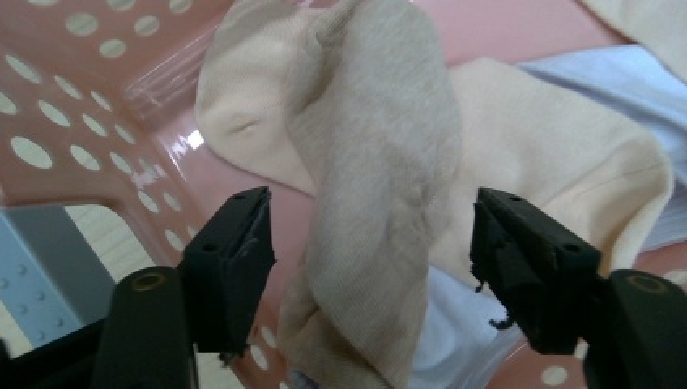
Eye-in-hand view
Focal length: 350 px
Can you estimate how far the beige sock at column 373, row 138 is from the cream sock at column 559, row 170? Reply in plain English. About 0.08 metres, straight-line.
The beige sock at column 373, row 138 further away than the cream sock at column 559, row 170? No
Which is closer to where the photo was taken from, the spot at column 588, row 64 or the spot at column 405, row 54? Reply in plain English. Going with the spot at column 405, row 54.
What's the distance to the light blue cloth at column 598, row 73 from the camera position? Reply in plain English. It's about 0.14 metres away.
What's the distance to the spot at column 580, row 135 from the camera position? Reply in plain English. Around 0.13 metres.
